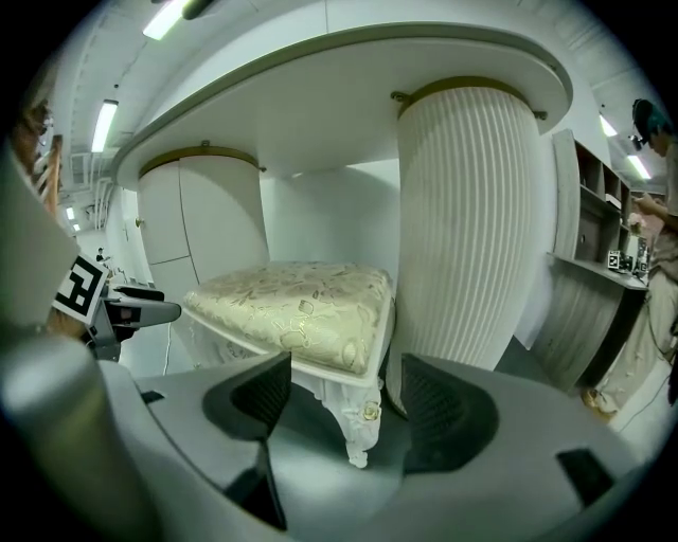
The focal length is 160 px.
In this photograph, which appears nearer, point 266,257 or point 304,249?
point 266,257

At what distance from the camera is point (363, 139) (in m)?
0.336

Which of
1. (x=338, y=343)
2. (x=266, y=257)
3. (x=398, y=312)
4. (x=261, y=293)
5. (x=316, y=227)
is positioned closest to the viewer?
(x=338, y=343)

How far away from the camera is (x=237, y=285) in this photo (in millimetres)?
251

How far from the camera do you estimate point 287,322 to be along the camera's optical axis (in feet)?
0.532

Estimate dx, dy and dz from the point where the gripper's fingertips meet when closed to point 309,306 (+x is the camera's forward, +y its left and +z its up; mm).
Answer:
(72, 28, 13)

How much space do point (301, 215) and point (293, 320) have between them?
0.640 meters

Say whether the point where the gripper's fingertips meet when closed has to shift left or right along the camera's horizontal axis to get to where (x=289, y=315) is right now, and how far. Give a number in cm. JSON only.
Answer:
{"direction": "left", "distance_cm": 4.9}

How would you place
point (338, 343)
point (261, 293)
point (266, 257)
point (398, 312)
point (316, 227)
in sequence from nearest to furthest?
point (338, 343) < point (261, 293) < point (398, 312) < point (266, 257) < point (316, 227)

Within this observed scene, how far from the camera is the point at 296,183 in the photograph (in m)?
0.659

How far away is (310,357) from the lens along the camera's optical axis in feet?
0.469

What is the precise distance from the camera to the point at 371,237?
0.641 meters

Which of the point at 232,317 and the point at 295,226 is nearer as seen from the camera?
the point at 232,317

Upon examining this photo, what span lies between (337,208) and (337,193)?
0.062 meters

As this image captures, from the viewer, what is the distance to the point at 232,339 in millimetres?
173

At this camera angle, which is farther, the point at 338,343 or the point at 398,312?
the point at 398,312

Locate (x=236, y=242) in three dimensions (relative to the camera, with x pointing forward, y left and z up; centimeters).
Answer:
(39.0, 28.4, 7.9)

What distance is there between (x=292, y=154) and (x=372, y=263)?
50.0 cm

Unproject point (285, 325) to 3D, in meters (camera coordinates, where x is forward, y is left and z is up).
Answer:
(0.160, 0.058, -0.057)

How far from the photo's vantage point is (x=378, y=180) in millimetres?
558

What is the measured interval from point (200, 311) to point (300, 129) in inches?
16.37

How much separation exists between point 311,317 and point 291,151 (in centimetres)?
47.4

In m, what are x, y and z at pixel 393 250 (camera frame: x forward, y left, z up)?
(0.630, -0.216, 0.087)

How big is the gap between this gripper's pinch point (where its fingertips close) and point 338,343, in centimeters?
3.7

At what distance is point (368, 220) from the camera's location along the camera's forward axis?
62.3 centimetres

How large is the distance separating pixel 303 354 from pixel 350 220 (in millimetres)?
584
